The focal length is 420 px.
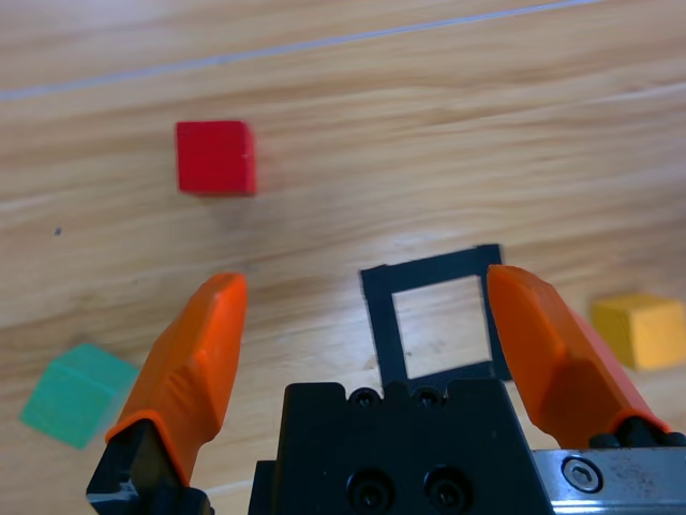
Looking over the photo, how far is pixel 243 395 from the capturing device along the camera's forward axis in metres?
0.29

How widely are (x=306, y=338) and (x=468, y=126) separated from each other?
17.8cm

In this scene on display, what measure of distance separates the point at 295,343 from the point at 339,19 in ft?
0.69

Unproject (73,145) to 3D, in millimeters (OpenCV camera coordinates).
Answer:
(-168, -72, 260)

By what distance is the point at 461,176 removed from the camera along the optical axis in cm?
28.0

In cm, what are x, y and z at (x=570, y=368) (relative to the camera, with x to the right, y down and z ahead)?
(5.2, 2.4, 9.4)

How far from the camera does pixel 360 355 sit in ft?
0.95

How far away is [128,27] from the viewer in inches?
10.05

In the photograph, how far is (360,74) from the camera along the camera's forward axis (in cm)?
26.8

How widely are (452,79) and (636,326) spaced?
19.7 centimetres

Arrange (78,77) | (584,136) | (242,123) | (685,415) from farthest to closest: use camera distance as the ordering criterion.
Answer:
(685,415), (584,136), (78,77), (242,123)

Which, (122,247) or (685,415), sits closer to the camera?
(122,247)

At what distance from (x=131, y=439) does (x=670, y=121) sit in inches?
14.18

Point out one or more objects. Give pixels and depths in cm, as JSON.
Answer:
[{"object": "red cube", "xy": [215, 157], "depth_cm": 22.7}, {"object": "yellow cube", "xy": [641, 327], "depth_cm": 26.6}, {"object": "green cube", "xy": [75, 393], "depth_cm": 23.7}, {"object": "black tape rectangle", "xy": [376, 323], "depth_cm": 28.7}]

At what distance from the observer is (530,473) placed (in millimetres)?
64

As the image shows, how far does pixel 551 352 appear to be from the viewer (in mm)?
99

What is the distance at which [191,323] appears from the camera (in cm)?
10.5

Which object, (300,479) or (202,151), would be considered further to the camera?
(202,151)
